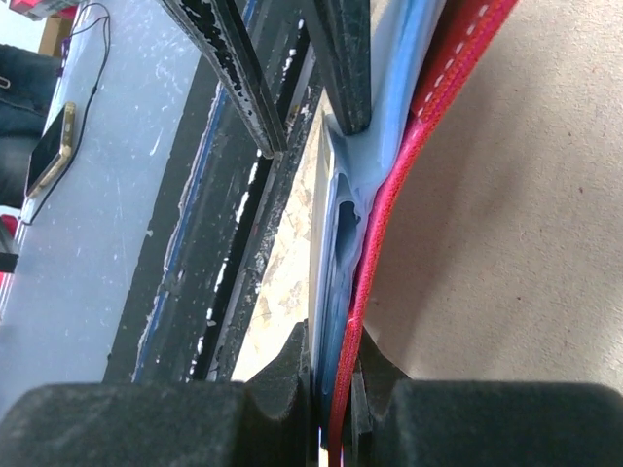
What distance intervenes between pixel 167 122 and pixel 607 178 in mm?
316

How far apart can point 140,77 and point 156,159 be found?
11.4cm

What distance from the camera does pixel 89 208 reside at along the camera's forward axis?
45.1cm

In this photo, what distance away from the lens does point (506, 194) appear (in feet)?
0.483

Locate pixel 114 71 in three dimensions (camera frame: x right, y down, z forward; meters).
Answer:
(-0.216, -0.178, 0.477)

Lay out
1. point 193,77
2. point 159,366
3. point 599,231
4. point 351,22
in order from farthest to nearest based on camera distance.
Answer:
point 193,77, point 159,366, point 599,231, point 351,22

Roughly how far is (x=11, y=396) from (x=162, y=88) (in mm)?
434

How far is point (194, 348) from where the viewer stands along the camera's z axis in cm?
27.1

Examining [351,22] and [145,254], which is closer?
[351,22]

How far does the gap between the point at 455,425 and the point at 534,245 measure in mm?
123

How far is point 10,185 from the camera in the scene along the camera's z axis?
0.844 meters

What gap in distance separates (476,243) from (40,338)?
0.518m

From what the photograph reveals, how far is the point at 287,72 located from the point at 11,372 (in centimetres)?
54.7

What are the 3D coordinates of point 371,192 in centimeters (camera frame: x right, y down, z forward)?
(1.1, -0.8, 7.9)

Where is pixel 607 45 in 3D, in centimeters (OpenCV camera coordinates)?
(9.7, -6.1, 13.1)

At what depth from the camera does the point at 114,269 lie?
37.4cm

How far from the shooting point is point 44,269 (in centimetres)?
53.4

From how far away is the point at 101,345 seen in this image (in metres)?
0.366

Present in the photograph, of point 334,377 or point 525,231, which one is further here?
point 525,231

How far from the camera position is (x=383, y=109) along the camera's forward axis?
7.5 cm

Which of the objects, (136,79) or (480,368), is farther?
(136,79)

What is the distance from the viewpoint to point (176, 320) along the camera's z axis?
0.291 metres

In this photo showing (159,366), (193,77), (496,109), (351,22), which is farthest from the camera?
(193,77)
